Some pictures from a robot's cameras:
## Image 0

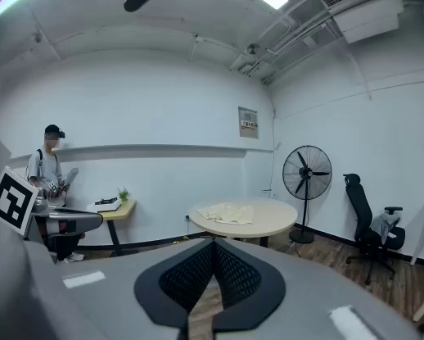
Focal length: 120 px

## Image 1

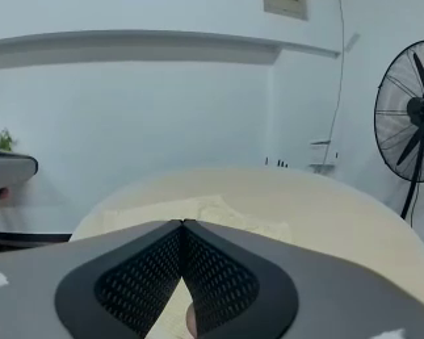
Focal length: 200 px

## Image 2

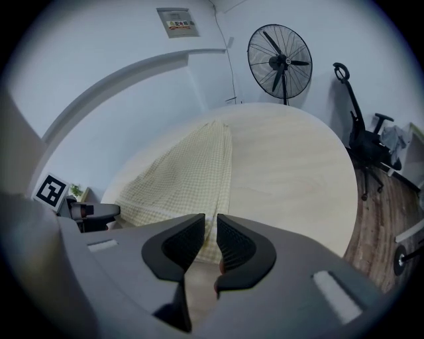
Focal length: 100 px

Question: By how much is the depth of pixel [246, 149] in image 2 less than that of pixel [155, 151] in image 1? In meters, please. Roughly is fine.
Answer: 1.0 m

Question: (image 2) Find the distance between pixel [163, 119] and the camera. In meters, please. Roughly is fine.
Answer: 1.0 m

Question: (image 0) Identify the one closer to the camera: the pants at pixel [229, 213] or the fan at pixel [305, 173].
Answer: the pants

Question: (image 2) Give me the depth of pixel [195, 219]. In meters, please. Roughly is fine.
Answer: 0.1 m

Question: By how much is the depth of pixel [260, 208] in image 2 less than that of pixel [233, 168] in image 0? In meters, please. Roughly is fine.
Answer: 1.9 m

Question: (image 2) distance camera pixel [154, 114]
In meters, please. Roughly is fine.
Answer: 0.9 m

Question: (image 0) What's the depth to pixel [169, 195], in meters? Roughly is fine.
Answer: 1.6 m

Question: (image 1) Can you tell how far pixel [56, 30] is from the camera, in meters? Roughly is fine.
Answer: 0.7 m

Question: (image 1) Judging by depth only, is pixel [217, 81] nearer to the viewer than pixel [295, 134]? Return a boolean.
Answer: true

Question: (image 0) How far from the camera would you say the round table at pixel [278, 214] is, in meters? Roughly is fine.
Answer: 0.8 m

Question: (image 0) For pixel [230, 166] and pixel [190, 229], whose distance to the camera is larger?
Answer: pixel [230, 166]

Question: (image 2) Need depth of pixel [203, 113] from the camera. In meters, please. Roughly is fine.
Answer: 0.7 m

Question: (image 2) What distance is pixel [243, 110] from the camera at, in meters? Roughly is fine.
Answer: 0.5 m

